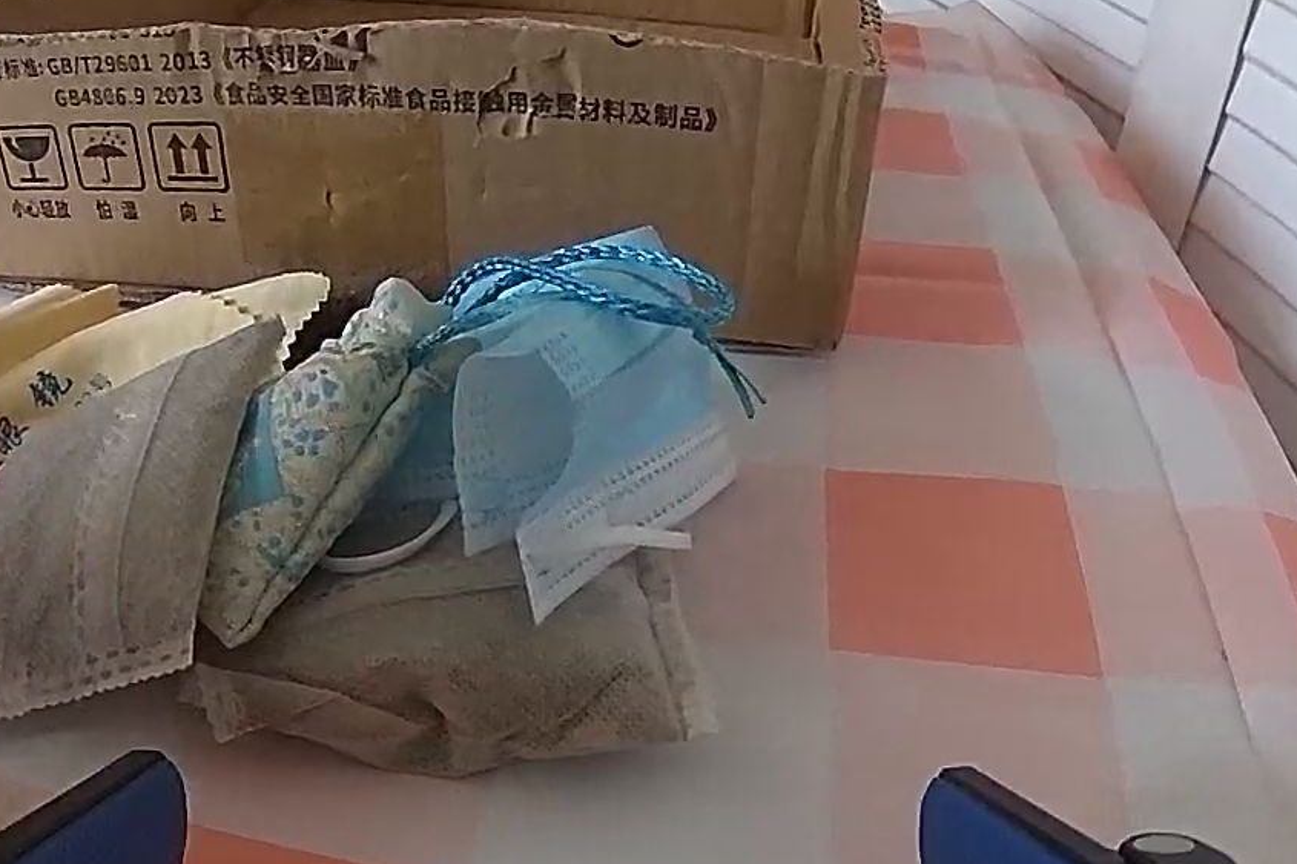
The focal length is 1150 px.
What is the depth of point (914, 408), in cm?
26.7
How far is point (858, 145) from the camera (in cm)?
24.0
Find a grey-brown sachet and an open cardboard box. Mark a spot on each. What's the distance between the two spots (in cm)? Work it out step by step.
Grey-brown sachet: pixel (475, 680), depth ~ 18.4 cm
Open cardboard box: pixel (413, 158), depth ~ 26.0 cm
Difference in the image plane ~ 11.2 cm
Depth difference = 26.0 - 18.4 = 7.6 cm
Distance = sqrt(difference in the image plane**2 + depth difference**2) = sqrt(11.2**2 + 7.6**2) = 13.5 cm
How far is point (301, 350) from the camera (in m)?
0.267
